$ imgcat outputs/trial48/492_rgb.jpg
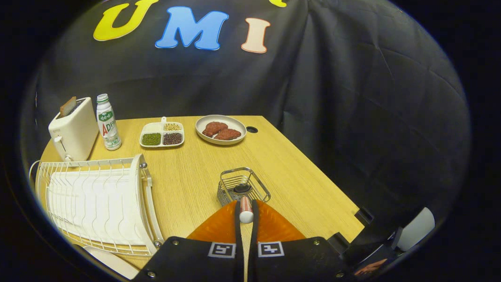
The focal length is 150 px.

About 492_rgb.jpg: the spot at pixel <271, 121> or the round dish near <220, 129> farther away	the spot at pixel <271, 121>
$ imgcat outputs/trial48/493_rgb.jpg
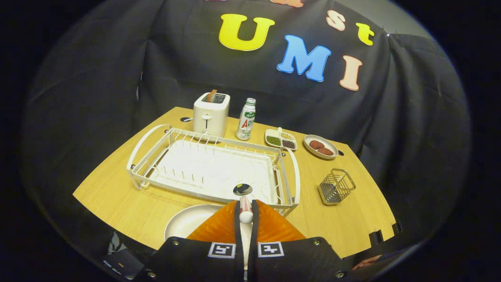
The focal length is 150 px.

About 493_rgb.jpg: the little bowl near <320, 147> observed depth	0.700 meters
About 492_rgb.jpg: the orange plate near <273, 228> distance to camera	0.088 meters
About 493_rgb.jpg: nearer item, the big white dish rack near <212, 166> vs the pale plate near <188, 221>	the pale plate
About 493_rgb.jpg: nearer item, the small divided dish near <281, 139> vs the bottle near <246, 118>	the bottle
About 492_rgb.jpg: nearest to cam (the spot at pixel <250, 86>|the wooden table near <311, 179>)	the wooden table near <311, 179>
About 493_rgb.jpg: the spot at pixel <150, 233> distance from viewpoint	0.207 meters
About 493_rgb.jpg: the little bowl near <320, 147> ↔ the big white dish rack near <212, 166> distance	0.524 meters
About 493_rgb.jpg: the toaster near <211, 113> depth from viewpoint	0.512 meters
